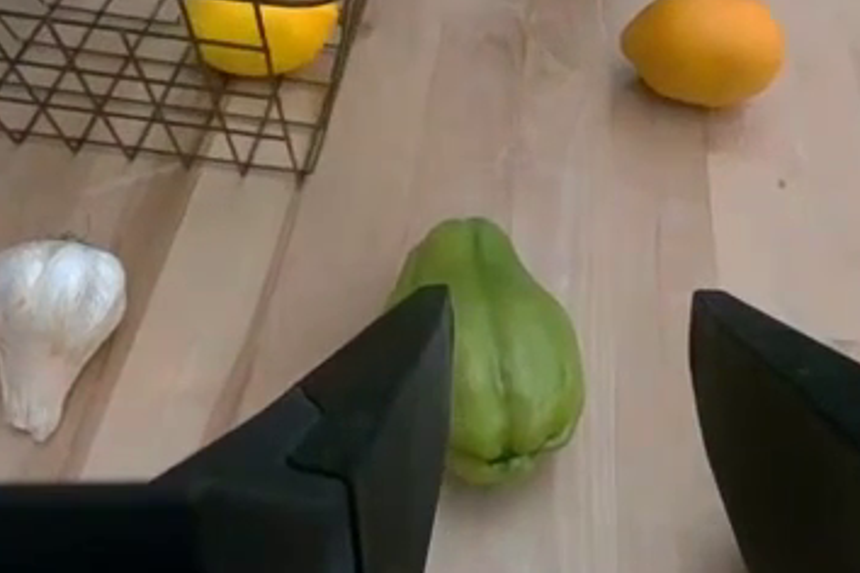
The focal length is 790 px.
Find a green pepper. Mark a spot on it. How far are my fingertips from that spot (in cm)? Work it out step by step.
Where the fingertips would meet: at (581, 322), depth ≈ 10.9 cm
Green pepper: at (494, 348), depth ≈ 25.4 cm
Forward = object depth - fingertip depth = 25.4 - 10.9 = 14.5 cm
Right of the fingertips ≈ -1.4 cm
Down from the fingertips ≈ 3.3 cm
Total distance = sqrt(forward^2 + right^2 + down^2) = sqrt(14.5^2 + (-1.4)^2 + 3.3^2) = 14.9 cm
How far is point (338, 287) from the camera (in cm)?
32.6
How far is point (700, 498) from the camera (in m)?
0.287
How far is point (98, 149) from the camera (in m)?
0.358
